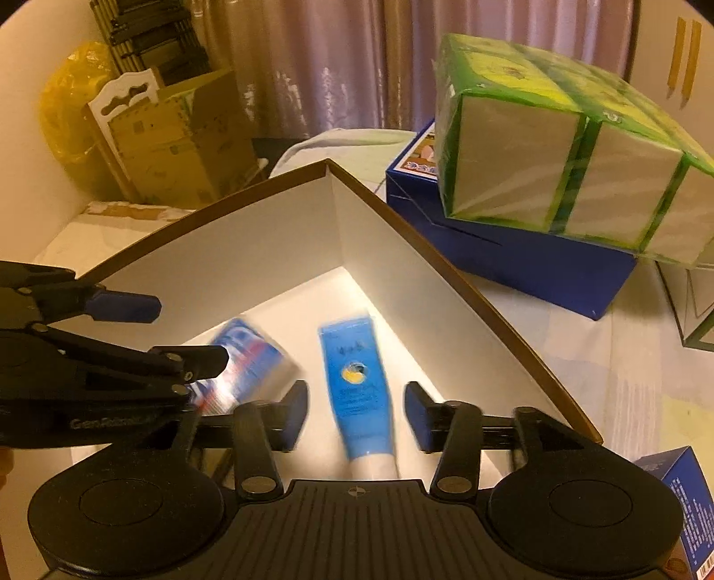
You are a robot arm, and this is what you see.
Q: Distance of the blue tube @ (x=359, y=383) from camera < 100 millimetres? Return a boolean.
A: False
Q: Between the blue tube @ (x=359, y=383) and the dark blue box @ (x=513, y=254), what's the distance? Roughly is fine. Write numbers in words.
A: One hundred sixty-four millimetres
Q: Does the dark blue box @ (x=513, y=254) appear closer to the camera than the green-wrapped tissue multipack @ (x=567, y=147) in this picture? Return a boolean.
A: False
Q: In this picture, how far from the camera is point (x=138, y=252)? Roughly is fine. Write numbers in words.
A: One hundred ninety-six millimetres
